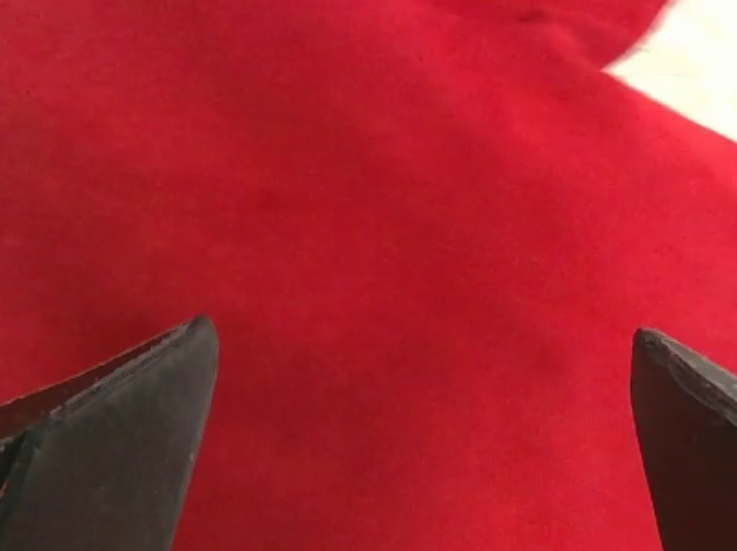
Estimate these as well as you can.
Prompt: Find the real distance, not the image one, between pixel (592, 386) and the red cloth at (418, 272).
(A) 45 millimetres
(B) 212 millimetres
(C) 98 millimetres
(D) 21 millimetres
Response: (C) 98 millimetres

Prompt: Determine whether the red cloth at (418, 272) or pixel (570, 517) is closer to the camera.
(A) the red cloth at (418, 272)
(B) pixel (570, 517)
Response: (A) the red cloth at (418, 272)

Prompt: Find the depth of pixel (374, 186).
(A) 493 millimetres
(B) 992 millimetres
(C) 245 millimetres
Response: (C) 245 millimetres

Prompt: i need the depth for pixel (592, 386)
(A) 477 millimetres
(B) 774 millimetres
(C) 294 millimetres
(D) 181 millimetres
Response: (C) 294 millimetres

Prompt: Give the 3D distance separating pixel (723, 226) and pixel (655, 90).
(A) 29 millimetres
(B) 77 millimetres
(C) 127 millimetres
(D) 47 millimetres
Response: (B) 77 millimetres

